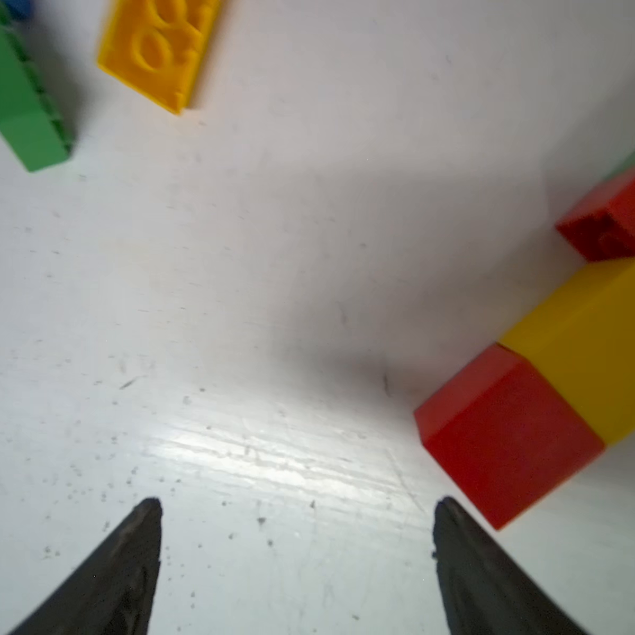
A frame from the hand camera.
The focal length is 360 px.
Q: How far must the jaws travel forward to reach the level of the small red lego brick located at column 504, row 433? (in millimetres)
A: 16 mm
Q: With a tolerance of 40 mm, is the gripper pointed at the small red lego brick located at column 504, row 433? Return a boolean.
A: false
